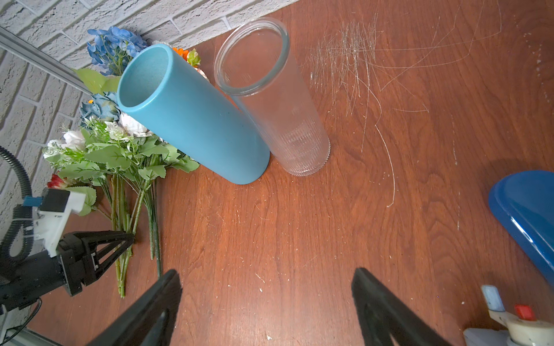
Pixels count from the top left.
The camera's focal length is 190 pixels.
1. Would the vase near (166, 95) remain out ahead of the end effector after it moves 20 cm forward? (yes/no)
No.
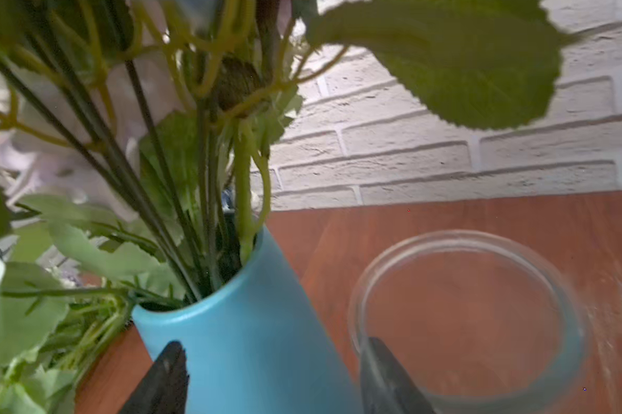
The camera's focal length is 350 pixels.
2. Would the blue vase remain out ahead of the end effector after it moves 6 cm forward? (yes/no)
No.
